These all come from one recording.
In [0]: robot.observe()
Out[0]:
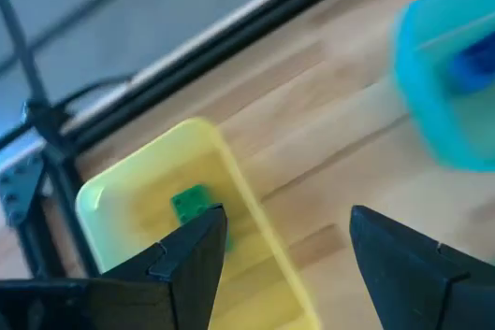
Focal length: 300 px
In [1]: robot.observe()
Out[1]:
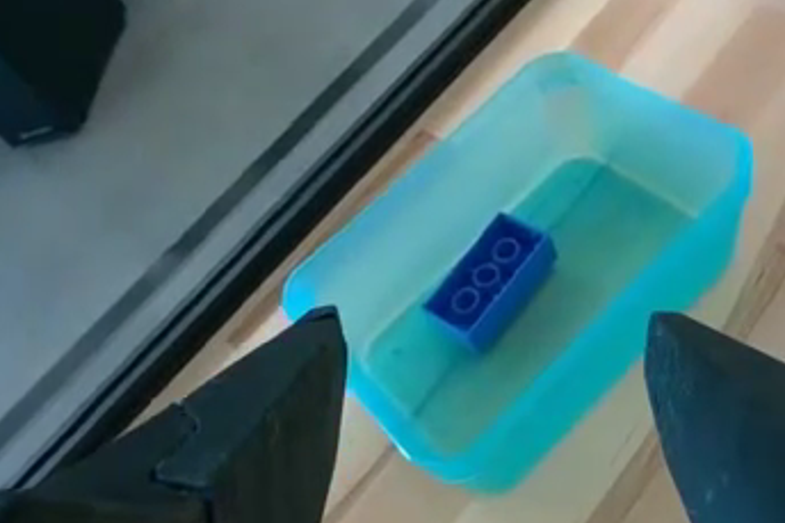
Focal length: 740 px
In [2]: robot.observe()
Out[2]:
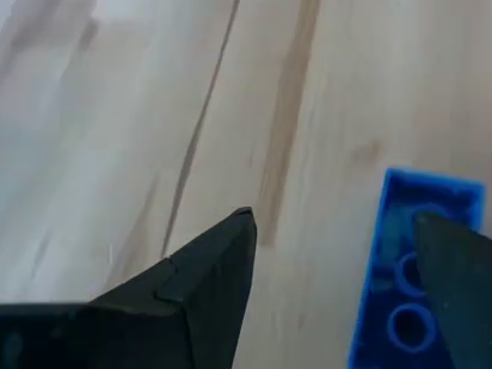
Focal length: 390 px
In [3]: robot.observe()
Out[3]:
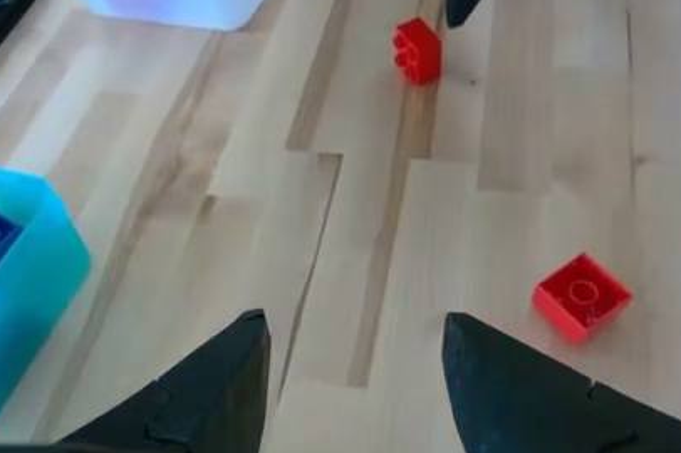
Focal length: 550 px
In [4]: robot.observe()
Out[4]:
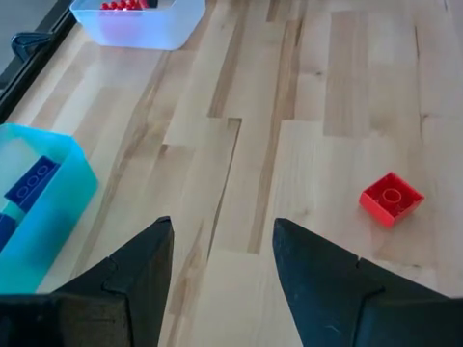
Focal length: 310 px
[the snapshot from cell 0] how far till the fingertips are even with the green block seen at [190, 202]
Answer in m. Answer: 0.140
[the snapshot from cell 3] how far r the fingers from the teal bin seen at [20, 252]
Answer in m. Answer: 0.240
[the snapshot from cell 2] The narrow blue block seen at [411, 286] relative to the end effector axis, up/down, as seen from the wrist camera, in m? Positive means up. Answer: -0.022
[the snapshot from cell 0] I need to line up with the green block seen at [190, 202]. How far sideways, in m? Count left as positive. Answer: 0.073
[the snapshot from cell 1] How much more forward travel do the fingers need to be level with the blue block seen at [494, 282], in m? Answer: 0.220
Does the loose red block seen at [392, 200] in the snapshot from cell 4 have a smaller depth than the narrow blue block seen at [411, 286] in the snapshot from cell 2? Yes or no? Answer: No
